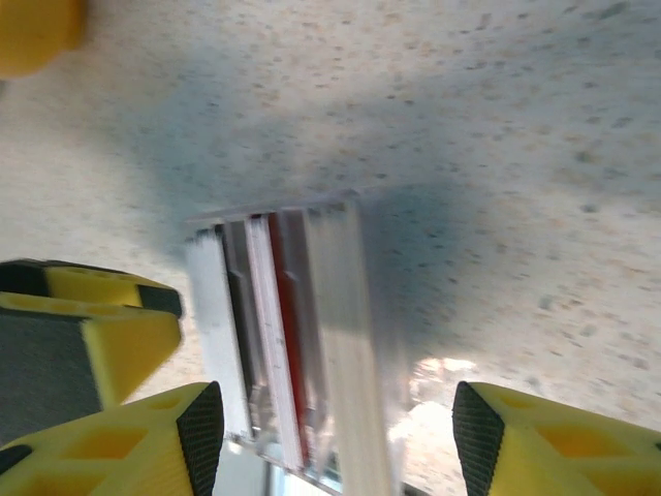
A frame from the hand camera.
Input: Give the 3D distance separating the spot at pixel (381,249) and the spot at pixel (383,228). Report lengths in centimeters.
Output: 0.9 centimetres.
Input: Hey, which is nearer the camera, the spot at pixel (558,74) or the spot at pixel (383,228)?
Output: The spot at pixel (558,74).
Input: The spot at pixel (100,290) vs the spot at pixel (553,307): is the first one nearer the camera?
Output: No.
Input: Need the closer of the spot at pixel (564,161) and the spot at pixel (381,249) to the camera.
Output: The spot at pixel (564,161).
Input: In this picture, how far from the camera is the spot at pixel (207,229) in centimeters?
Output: 15.6 centimetres.
